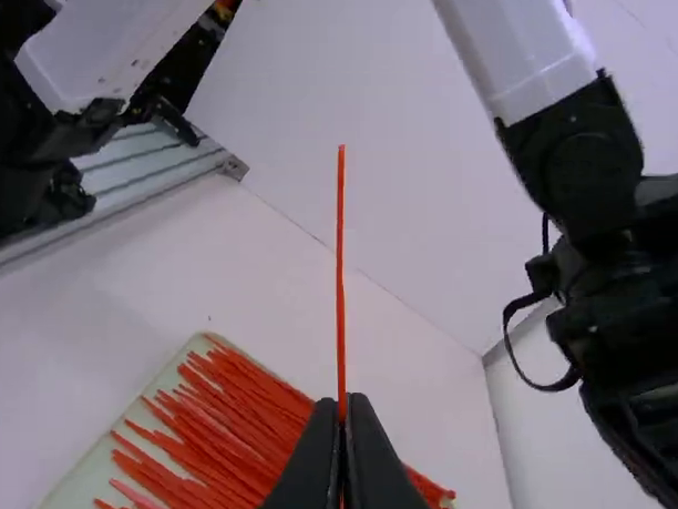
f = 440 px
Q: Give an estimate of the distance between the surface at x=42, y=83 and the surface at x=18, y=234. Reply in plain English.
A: The distance is about 169 millimetres.
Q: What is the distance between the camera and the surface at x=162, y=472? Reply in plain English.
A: Looks like 347 millimetres.
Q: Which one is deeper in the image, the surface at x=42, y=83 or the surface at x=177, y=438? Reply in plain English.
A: That would be the surface at x=177, y=438.
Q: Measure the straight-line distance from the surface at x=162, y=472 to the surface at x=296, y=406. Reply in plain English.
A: That's roughly 168 millimetres.
